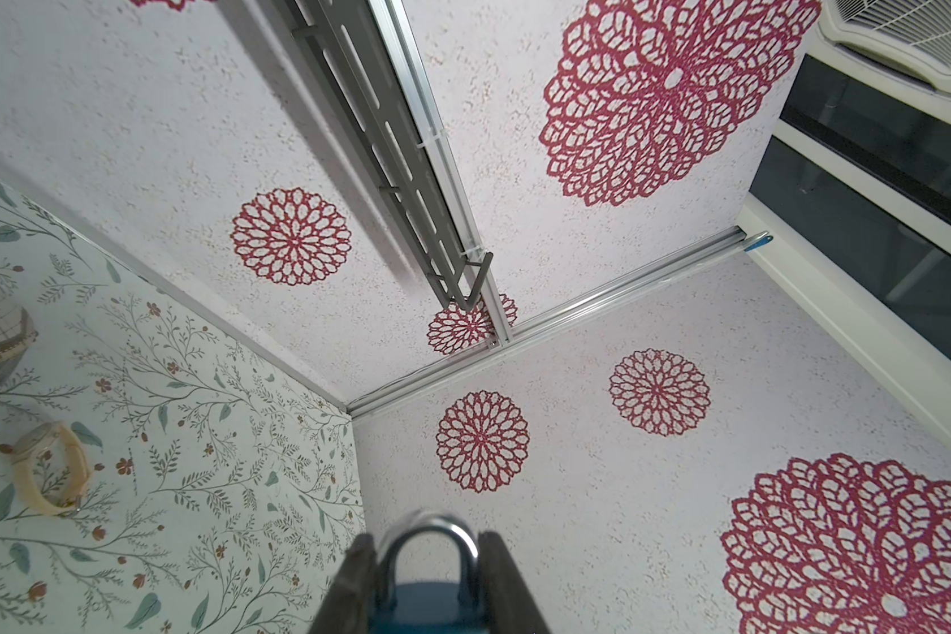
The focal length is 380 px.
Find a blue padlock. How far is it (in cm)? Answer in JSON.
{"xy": [430, 620], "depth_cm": 6.5}
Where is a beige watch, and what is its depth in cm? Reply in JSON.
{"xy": [34, 444], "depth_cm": 29.6}
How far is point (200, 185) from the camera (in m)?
0.49
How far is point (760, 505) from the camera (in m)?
0.60
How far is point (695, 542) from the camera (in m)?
0.61
